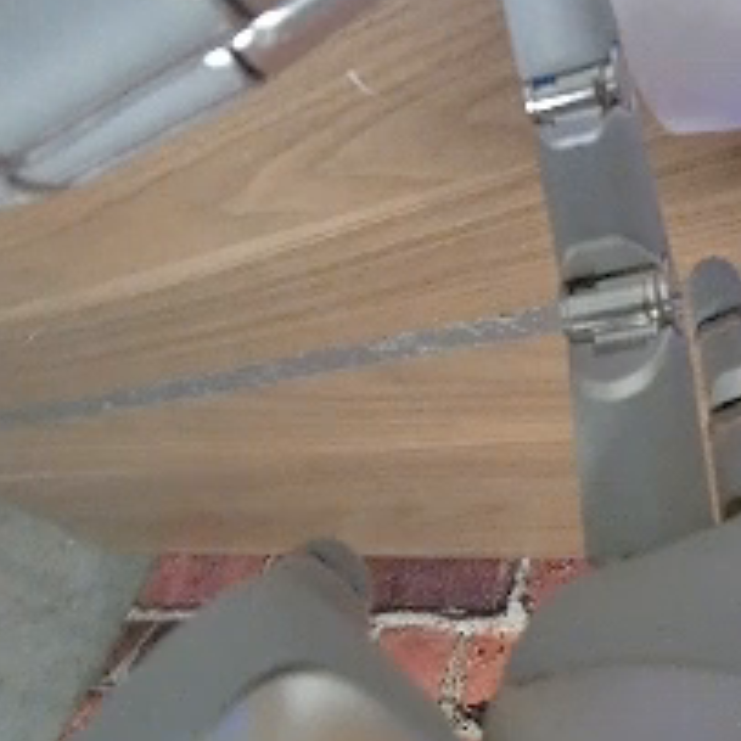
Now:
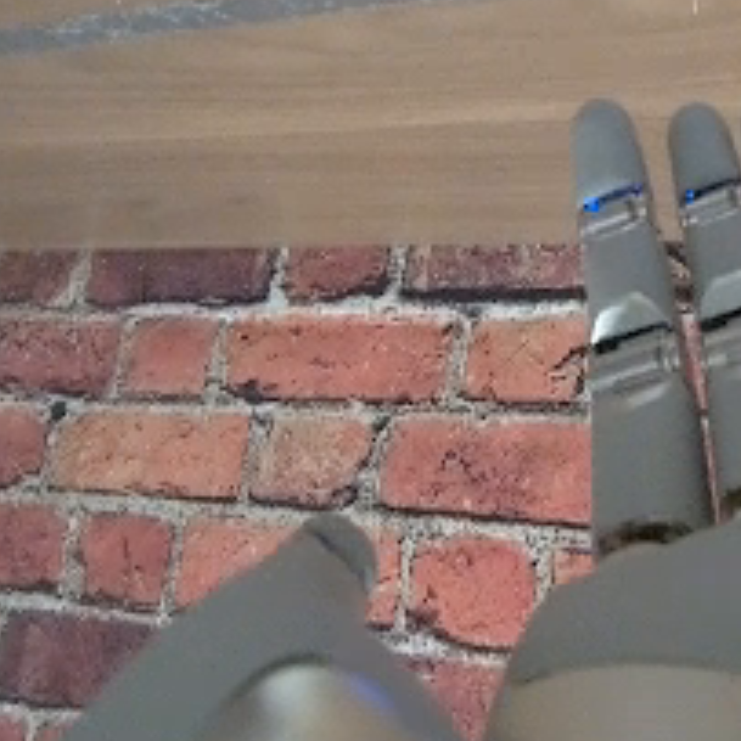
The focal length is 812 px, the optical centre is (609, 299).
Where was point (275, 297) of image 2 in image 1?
[514, 610]
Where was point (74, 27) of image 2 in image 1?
[392, 344]
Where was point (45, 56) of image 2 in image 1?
[362, 370]
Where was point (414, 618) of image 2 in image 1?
out of view
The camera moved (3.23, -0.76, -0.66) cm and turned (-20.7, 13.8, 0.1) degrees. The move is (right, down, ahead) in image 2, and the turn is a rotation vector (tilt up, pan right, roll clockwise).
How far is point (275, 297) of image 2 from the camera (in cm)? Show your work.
Same point in image 1: (514, 610)
Lens distortion: small, but non-square pixels can throw off triangulation
Estimated depth ≈ 61.0 cm
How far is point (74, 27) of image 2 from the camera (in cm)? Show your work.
Same point in image 1: (392, 344)
Lens distortion: small, but non-square pixels can throw off triangulation
Estimated depth ≈ 34.2 cm
